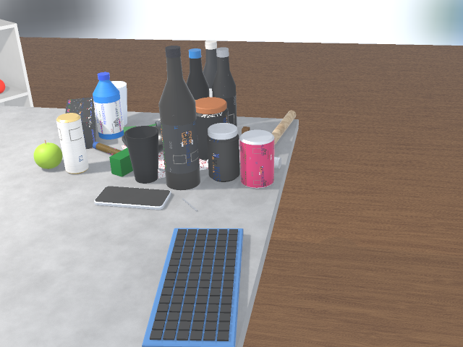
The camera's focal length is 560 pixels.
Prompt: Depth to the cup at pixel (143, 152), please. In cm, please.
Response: Approximately 118.8 cm

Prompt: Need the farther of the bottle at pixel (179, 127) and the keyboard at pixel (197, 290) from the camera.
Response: The bottle

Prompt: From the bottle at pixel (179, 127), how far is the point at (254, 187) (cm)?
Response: Approximately 20.7 cm

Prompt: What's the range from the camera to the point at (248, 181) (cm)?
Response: Approximately 118.8 cm

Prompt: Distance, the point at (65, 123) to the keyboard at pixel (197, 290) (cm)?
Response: Approximately 55.3 cm

